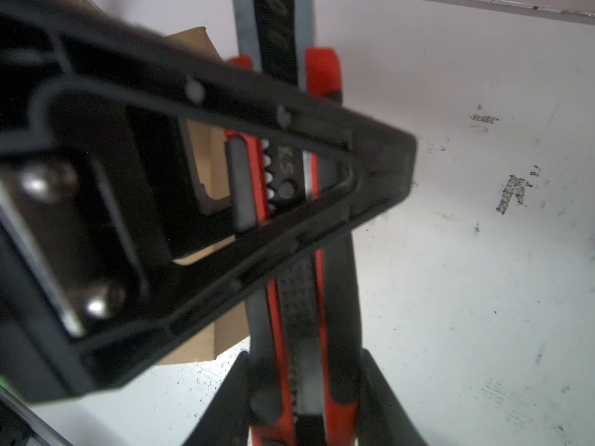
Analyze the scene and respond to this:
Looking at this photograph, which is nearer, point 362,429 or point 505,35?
point 362,429

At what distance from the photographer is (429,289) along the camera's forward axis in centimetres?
28.2

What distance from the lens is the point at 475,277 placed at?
274mm

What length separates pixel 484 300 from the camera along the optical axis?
269 millimetres

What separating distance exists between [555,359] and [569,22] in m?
0.372

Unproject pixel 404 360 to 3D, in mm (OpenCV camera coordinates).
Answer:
(119, 143, 276)

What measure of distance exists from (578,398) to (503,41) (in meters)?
0.385

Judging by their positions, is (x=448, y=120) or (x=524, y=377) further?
(x=448, y=120)

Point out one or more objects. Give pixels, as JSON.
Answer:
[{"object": "red-and-black utility knife", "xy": [298, 309]}]

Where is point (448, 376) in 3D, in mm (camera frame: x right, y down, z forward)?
(162, 154, 265)

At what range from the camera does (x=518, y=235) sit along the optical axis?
271mm

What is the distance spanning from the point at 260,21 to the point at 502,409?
0.366 metres

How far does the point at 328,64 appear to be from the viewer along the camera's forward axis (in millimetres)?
64

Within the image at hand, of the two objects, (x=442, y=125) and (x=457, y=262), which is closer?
(x=457, y=262)

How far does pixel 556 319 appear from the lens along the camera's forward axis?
25.2 cm

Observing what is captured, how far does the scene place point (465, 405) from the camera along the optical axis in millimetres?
258

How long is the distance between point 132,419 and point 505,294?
0.474m

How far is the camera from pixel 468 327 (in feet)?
0.880
